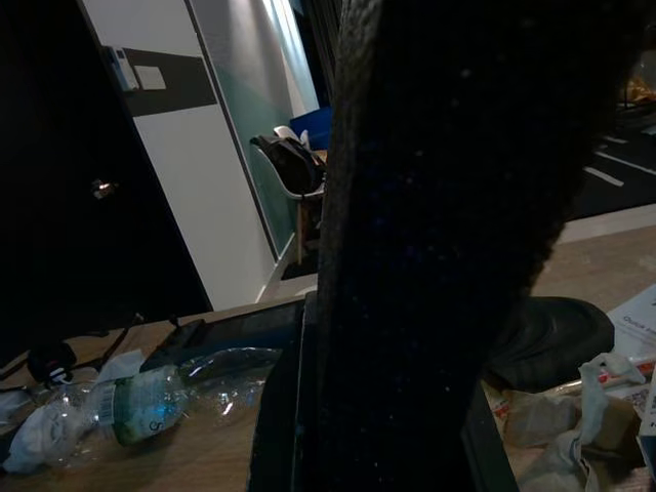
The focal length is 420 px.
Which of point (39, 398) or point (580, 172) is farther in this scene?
point (39, 398)

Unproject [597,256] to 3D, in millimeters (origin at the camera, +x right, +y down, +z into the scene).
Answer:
(259, 18, 401)

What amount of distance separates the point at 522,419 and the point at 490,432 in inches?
8.70

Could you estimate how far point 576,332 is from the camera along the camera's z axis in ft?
0.966

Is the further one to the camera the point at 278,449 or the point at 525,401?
the point at 525,401

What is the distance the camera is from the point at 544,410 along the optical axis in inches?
9.73

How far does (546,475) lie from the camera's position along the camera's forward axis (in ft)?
0.702

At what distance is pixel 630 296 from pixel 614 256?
76 millimetres

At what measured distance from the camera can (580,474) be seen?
0.668ft

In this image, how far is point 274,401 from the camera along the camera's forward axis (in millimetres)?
69

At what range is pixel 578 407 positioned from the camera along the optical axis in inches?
9.14

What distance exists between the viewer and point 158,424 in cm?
30.9

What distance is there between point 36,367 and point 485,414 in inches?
19.93

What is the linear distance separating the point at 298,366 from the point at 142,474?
0.298 metres

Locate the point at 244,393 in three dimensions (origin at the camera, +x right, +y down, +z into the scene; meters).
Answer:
(-0.069, 0.128, 0.344)

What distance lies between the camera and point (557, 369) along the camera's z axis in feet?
0.896

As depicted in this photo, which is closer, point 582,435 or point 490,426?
point 490,426

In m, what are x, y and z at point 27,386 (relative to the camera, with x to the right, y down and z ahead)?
(-0.308, 0.153, 0.428)

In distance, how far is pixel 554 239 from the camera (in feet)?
0.160

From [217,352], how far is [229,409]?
5.1 cm

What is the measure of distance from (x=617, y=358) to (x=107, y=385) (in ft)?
1.164

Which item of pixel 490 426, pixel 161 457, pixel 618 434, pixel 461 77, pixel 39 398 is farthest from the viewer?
pixel 39 398

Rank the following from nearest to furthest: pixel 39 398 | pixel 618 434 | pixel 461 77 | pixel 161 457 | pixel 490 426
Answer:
1. pixel 461 77
2. pixel 490 426
3. pixel 618 434
4. pixel 161 457
5. pixel 39 398
